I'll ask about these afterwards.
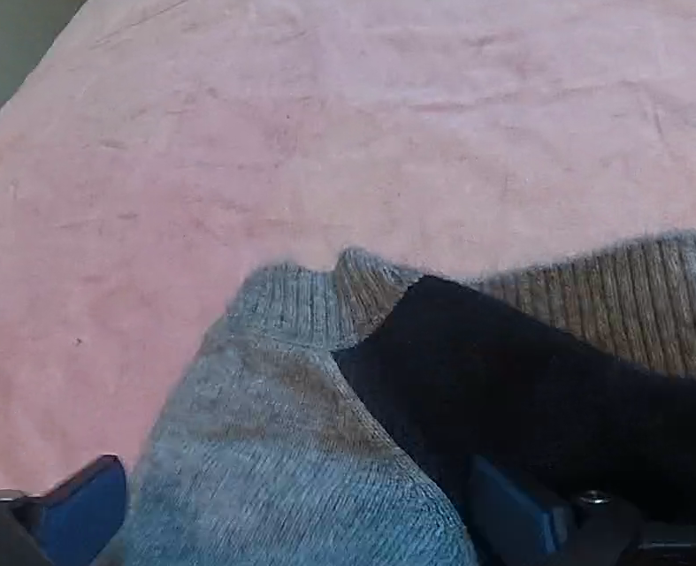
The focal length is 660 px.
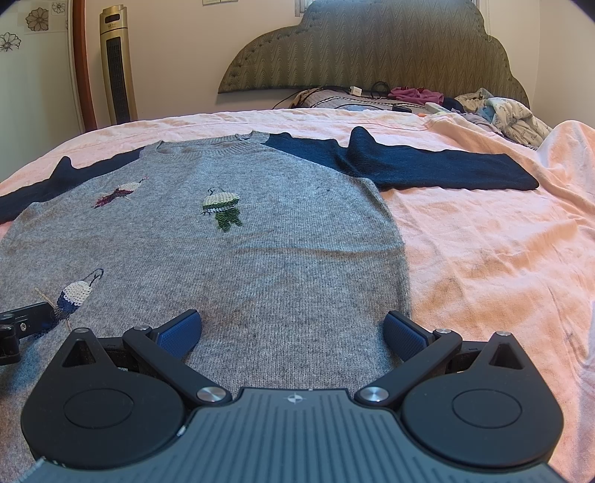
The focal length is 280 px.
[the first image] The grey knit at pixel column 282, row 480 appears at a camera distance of 131mm.
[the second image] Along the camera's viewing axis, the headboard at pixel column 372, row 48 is 1059mm out.
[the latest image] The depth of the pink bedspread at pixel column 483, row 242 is 190mm.
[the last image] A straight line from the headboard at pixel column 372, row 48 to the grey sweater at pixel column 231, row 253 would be 1386mm long.
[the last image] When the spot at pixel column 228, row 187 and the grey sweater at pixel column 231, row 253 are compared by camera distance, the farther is the spot at pixel column 228, row 187.
